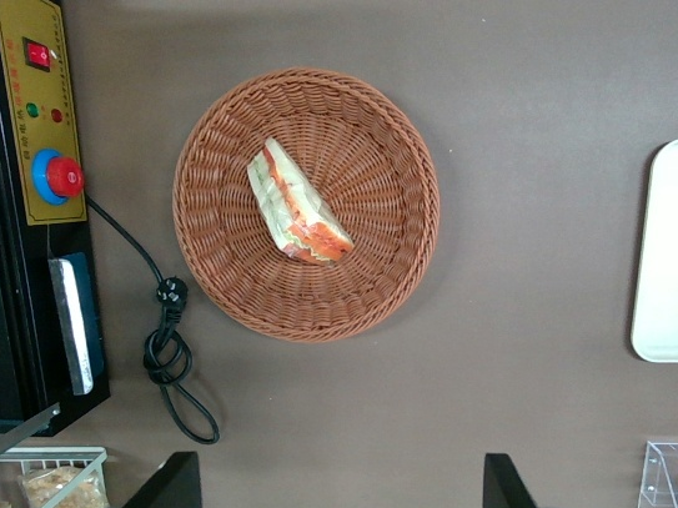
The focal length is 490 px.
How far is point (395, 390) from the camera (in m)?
0.628
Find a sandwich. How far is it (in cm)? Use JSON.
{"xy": [297, 206], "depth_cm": 46.3}
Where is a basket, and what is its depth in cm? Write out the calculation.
Position in the image: (378, 250)
Edge pixels: (305, 69), (305, 341)
Size in pixels = 341 - 69 = 272 px
Actual size ≈ 28.9 cm
Distance = focal length × actual size / size in pixels = 490 × 28.9 / 272 = 52.1 cm
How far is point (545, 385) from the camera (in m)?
0.619
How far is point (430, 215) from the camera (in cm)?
52.3
